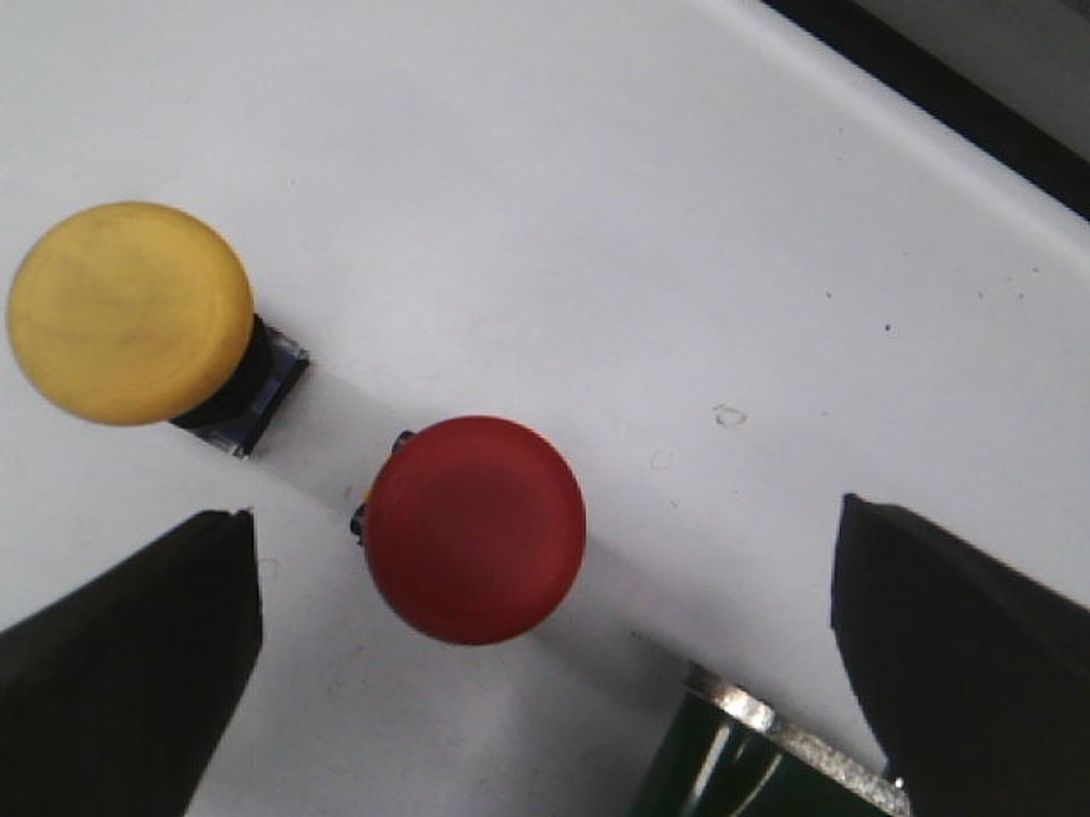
Operator: To line the red button located at (474, 519) up horizontally with the yellow button located at (130, 305) in the image, which way should it slide, right or left?
Robot: left
Operator: Suppose a robot must pull the yellow button located at (130, 305), not push it, so it lines up with the image centre. Which side of the yellow button located at (130, 305) should the gripper hold, left or right?
Robot: right
Operator: Using top-left origin pixel coordinates, which of the yellow button located at (130, 305) or the red button located at (474, 519) has the maximum vertical coordinate?
Robot: the red button
Operator: Reading the image from its top edge downward, does the red button located at (474, 519) come after the yellow button located at (130, 305)?
Robot: yes
